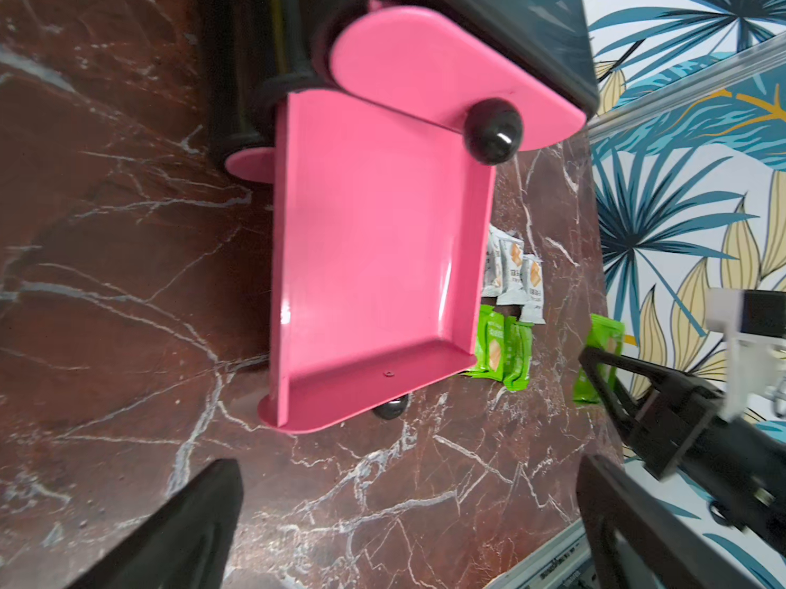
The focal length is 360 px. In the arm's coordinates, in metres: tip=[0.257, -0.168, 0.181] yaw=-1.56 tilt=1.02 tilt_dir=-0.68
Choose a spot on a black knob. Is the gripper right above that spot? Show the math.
Black knob: pixel (492, 129)
Going straight down, the gripper lands at: (203, 414)
Gap right in the picture ≈ 0.065 m
Gap up in the picture ≈ 0.131 m
Picture right, in the arm's axes = (cos(yaw), sin(yaw)) = (cos(-1.56), sin(-1.56)) = (0.011, -1.000)
Picture up, in the arm's axes = (-sin(yaw), cos(yaw)) = (1.000, 0.011)
Move = gap right · picture right + gap up · picture up = 0.065 · (0.011, -1.000) + 0.131 · (1.000, 0.011) = (0.132, -0.064) m
Target = tip + move = (0.257, -0.168) + (0.132, -0.064) = (0.389, -0.232) m
Length of the move = √(0.132² + (-0.064)²) = 0.147 m
Lined up (within 0.02 m)? 0.147 ≥ 0.02, so no
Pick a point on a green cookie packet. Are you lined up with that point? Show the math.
Green cookie packet: pixel (517, 330)
Going straight down, the gripper lands at: (203, 414)
Gap right in the picture ≈ 0.324 m
Gap up in the picture ≈ 0.063 m
Picture right, in the arm's axes = (cos(yaw), sin(yaw)) = (cos(-1.56), sin(-1.56)) = (0.011, -1.000)
Picture up, in the arm's axes = (-sin(yaw), cos(yaw)) = (1.000, 0.011)
Move = gap right · picture right + gap up · picture up = 0.324 · (0.011, -1.000) + 0.063 · (1.000, 0.011) = (0.067, -0.323) m
Target = tip + move = (0.257, -0.168) + (0.067, -0.323) = (0.324, -0.491) m
Length of the move = √(0.067² + (-0.323)²) = 0.330 m
Lined up (within 0.02 m)? 0.330 ≥ 0.02, so no
